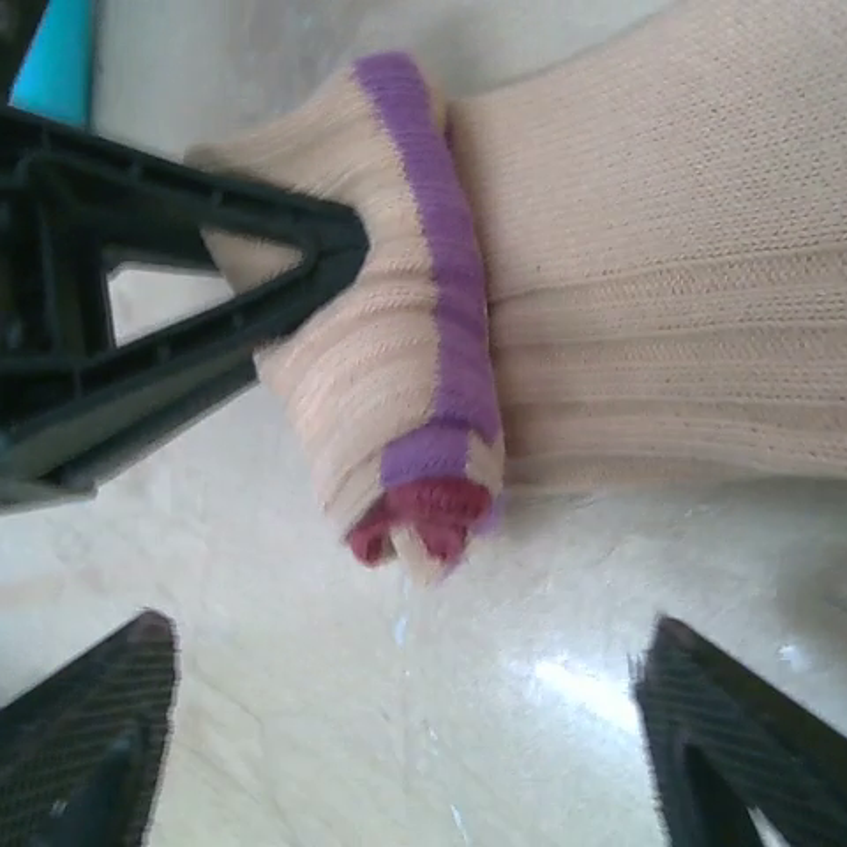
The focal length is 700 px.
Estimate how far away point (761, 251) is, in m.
0.104
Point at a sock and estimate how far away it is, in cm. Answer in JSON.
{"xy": [720, 246], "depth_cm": 10.8}
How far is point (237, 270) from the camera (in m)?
0.144
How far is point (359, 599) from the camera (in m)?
0.180
